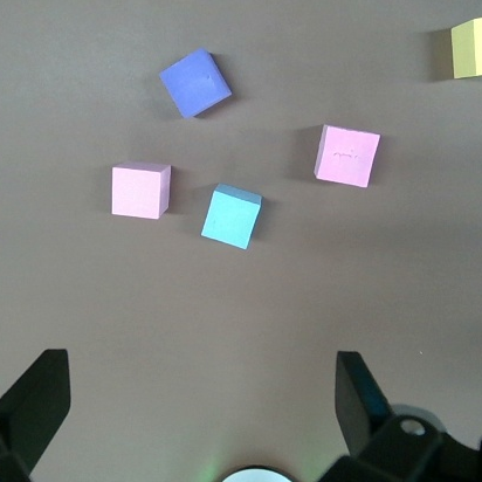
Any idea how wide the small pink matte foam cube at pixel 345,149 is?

Roughly 0.063 m.

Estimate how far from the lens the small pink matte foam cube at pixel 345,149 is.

Roughly 0.529 m.

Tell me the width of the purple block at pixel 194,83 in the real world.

Roughly 0.061 m.

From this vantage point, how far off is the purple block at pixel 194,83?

Roughly 0.528 m.

